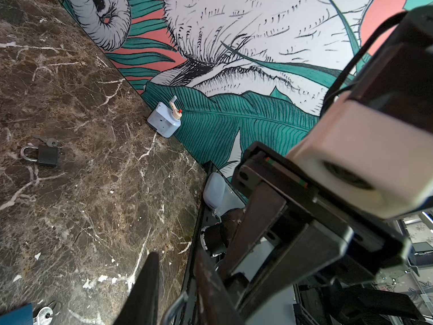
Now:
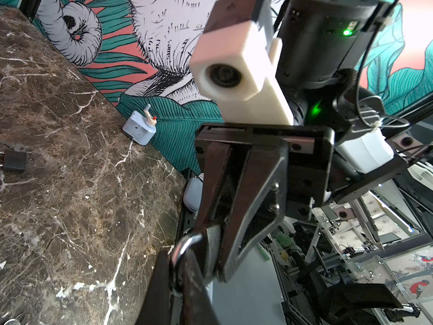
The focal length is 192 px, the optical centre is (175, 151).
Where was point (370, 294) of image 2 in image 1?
[388, 302]
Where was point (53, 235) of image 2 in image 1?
[81, 229]
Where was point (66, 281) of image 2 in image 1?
[91, 274]
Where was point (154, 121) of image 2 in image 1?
[179, 114]
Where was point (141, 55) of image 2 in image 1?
[170, 42]
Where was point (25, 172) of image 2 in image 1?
[57, 166]
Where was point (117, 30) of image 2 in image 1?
[146, 14]
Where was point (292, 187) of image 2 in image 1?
moved
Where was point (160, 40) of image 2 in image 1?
[191, 26]
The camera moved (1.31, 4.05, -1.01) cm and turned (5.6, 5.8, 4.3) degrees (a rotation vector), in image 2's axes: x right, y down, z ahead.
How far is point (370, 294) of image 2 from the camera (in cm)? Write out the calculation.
Same point in image 1: (388, 302)
Lens distortion: small, but non-square pixels can throw off triangulation
Depth by eye ≈ 179.4 cm
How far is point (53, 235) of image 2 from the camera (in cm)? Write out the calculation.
Same point in image 1: (81, 229)
Lens distortion: small, but non-square pixels can throw off triangulation
Depth by eye ≈ 29.4 cm
